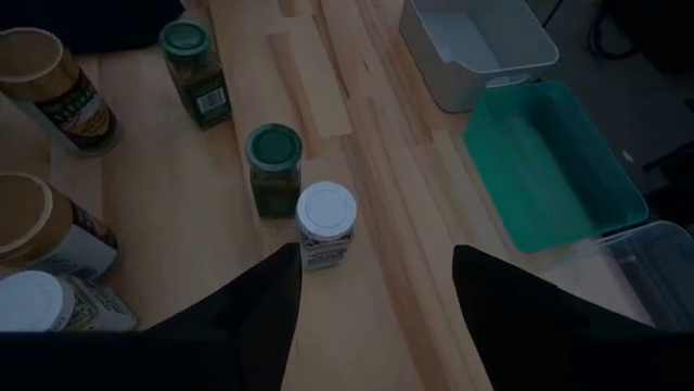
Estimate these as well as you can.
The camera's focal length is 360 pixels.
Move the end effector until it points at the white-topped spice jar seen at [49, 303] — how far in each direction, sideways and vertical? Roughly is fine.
left 19 cm, down 8 cm

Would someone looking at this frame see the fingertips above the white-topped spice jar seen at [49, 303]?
yes

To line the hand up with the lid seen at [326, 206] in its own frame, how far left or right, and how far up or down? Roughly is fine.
left 3 cm, down 4 cm

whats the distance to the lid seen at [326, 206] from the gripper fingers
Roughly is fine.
16 cm

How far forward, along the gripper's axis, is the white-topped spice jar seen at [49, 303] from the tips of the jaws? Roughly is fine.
8 cm

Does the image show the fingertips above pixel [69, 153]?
no

